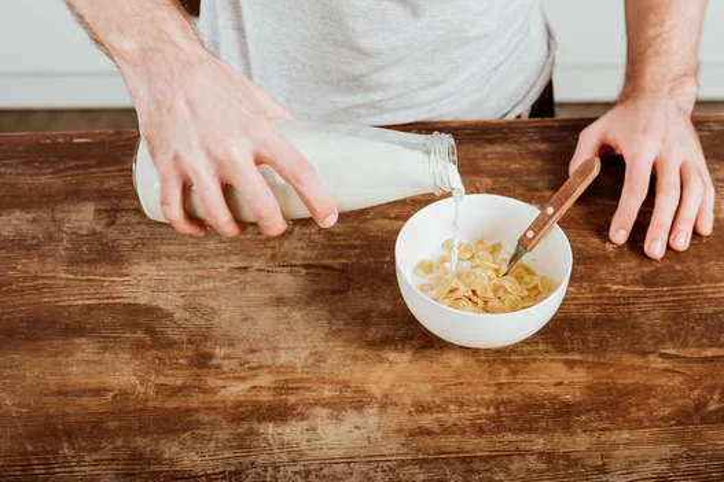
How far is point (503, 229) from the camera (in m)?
0.802
